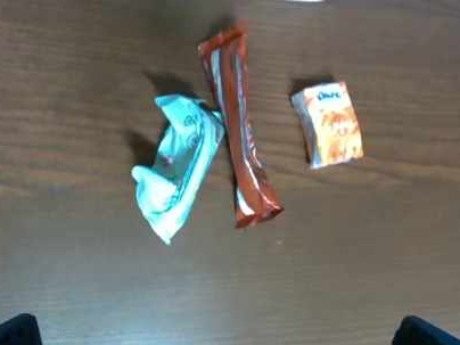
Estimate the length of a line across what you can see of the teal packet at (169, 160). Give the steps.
True size ≈ 10.2 cm
Endpoints: (145, 216), (197, 99)
Apparent size = √((197 − 145)² + (216 − 99)²) = 128 px
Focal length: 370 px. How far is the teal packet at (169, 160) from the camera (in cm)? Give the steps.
Depth = focal length × true size ÷ apparent size = 370 × 10.2 ÷ 128 = 29.5 cm
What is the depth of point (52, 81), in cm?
30.6
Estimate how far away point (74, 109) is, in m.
0.311
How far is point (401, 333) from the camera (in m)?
0.093
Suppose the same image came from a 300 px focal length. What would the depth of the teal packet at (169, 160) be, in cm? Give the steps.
Depth = focal length × true size ÷ apparent size = 300 × 10.2 ÷ 128 = 23.9 cm
